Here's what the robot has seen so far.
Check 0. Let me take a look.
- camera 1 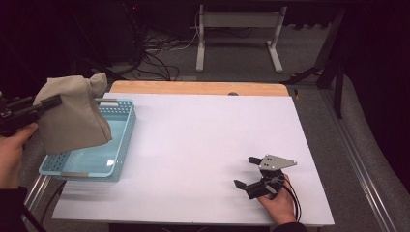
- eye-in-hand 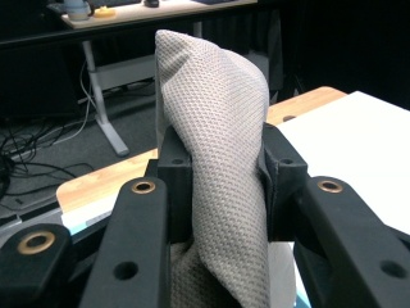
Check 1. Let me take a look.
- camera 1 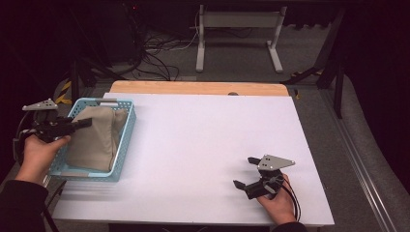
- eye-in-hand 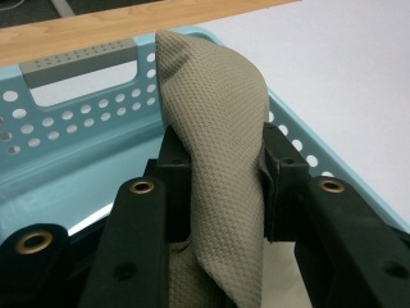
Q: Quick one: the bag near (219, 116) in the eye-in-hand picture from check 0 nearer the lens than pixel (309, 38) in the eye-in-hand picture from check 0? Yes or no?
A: Yes.
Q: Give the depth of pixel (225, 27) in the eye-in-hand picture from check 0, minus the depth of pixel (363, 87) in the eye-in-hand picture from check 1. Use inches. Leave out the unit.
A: 87.2
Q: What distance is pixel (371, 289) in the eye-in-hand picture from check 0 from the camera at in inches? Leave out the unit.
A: 1.9
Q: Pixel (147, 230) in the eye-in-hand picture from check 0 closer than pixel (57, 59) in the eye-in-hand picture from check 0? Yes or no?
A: Yes.
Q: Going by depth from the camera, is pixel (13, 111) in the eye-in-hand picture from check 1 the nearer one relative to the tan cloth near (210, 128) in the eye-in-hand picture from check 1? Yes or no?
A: No.
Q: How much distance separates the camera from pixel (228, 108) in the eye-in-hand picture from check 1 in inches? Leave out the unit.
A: 3.7
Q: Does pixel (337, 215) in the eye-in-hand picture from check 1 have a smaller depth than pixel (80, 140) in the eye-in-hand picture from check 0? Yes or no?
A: Yes.
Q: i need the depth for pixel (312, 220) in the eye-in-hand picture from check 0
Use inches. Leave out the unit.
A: 2.8
